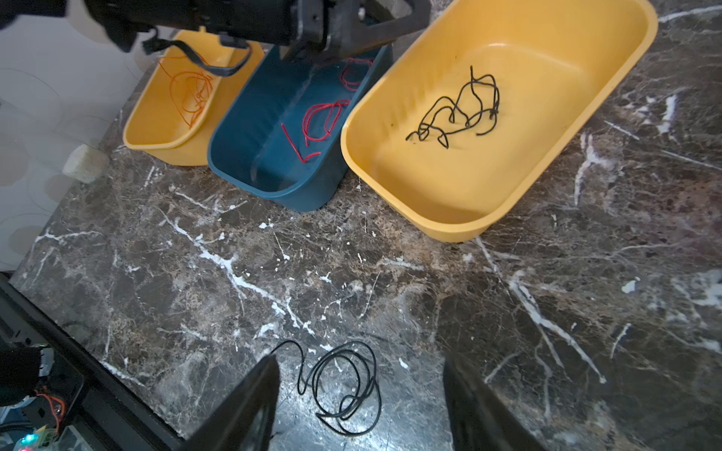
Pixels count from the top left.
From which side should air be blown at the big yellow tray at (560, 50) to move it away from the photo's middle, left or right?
left
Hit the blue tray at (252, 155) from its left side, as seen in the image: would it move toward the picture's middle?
yes
